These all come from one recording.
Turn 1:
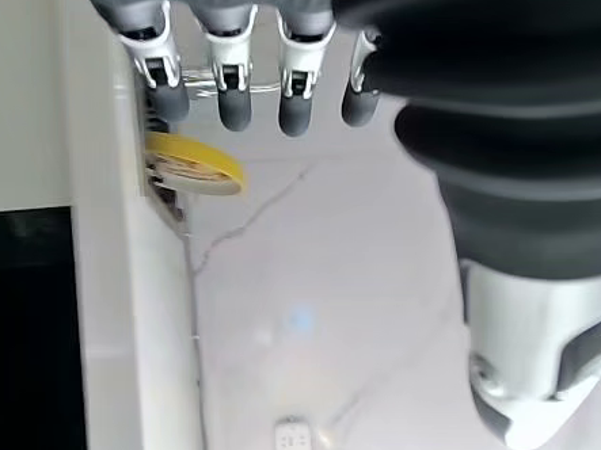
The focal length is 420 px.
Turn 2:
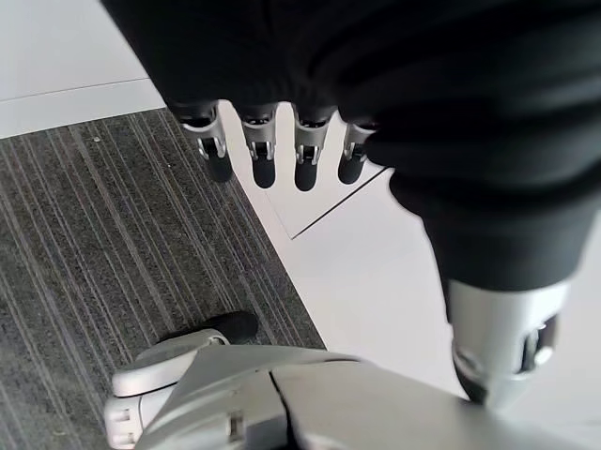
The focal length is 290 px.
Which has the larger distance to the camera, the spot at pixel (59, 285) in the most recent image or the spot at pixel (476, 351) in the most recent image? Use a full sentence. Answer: In terms of distance to the camera, between the spot at pixel (59, 285) in the most recent image and the spot at pixel (476, 351) in the most recent image the larger belongs to the spot at pixel (59, 285) in the most recent image.
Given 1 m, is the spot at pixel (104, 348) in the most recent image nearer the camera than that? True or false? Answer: true
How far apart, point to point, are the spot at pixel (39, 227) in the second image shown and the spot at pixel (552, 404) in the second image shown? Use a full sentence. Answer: The estimated distance from the spot at pixel (552, 404) in the second image shown to the spot at pixel (39, 227) in the second image shown is 0.806 m.
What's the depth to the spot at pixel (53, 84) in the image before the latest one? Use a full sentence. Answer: The camera is separated from the spot at pixel (53, 84) in the image before the latest one by 0.392 m.
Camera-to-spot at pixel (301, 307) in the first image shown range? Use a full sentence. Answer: The depth of the spot at pixel (301, 307) in the first image shown is 0.915 m.
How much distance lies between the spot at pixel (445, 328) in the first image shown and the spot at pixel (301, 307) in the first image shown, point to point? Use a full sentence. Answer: Measured in 3D, the distance from the spot at pixel (445, 328) in the first image shown to the spot at pixel (301, 307) in the first image shown is 0.324 m.
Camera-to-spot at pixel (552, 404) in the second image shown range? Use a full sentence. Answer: The spot at pixel (552, 404) in the second image shown appears at a camera distance of 0.285 m.
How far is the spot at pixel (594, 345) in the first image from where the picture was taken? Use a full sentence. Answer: The camera sees the spot at pixel (594, 345) in the first image at a depth of 0.171 m.
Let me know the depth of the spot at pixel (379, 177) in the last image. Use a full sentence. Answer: The range from the camera to the spot at pixel (379, 177) in the last image is 0.353 m.
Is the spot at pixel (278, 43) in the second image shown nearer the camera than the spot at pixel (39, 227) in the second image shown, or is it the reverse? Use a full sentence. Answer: Between the spot at pixel (278, 43) in the second image shown and the spot at pixel (39, 227) in the second image shown, the one that comes first in depth is the spot at pixel (278, 43) in the second image shown.
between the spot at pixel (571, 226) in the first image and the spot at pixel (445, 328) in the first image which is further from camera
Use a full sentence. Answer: Comparing how far the spot at pixel (571, 226) in the first image and the spot at pixel (445, 328) in the first image are from the camera, the farther is the spot at pixel (445, 328) in the first image.
